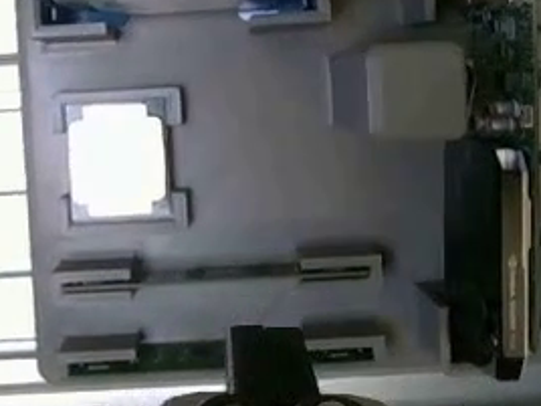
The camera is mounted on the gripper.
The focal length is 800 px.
1. I need to know if the spot at pixel (501, 312) is closer than 0.8 m to the camera.
yes
2. I'd like the distance from the camera to the spot at pixel (378, 326).
about 0.383 m
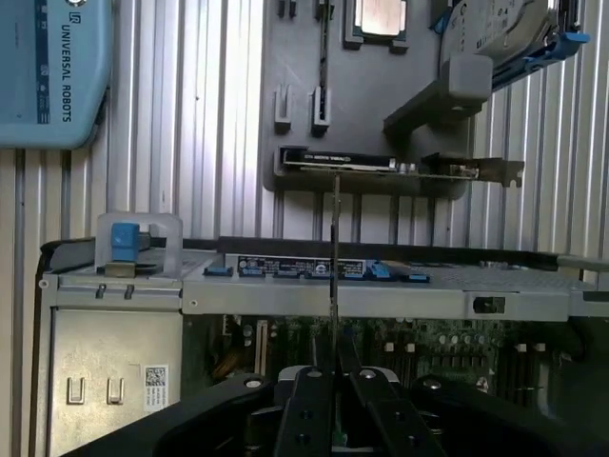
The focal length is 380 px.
3. I need to know if the spot at pixel (528, 87) is closer than 0.6 m to the camera.
yes
4. I'd like the distance from the camera to the spot at pixel (463, 146).
about 0.385 m
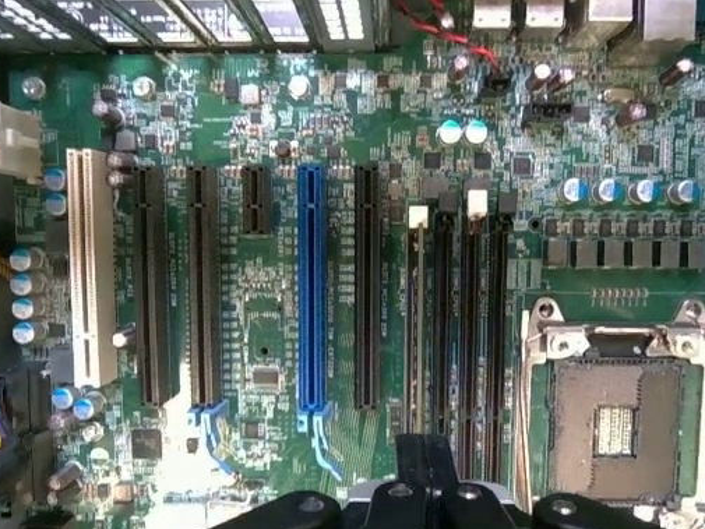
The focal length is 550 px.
5. I need to know if the spot at pixel (138, 7) is closer than 0.09 m to the camera.
no
6. I'd like the distance from the camera to the spot at pixel (219, 31).
about 0.192 m
